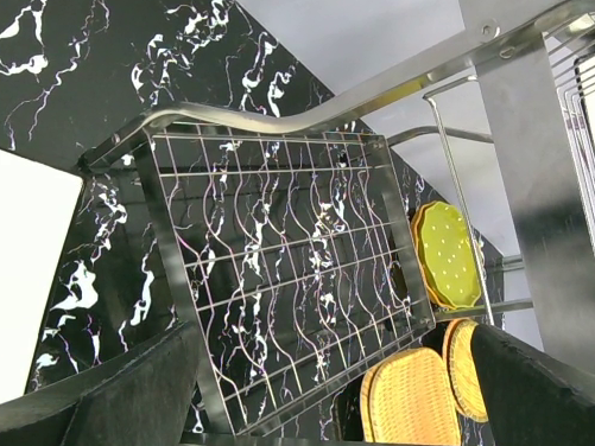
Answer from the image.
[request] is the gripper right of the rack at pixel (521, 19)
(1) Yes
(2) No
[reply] 2
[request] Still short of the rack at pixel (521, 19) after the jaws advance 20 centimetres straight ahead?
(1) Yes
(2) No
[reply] 2
